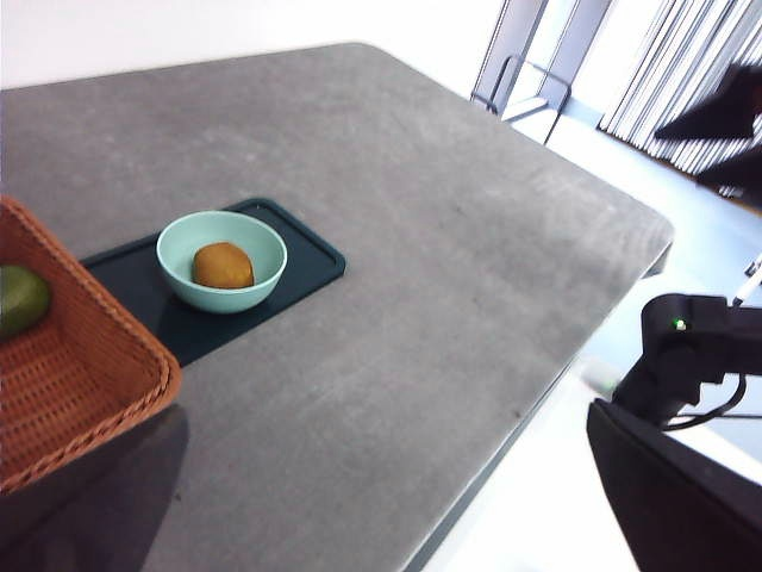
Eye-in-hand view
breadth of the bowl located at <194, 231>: 11.8 centimeters
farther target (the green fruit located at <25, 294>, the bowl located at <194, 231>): the bowl
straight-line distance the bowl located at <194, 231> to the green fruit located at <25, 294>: 16.6 centimeters
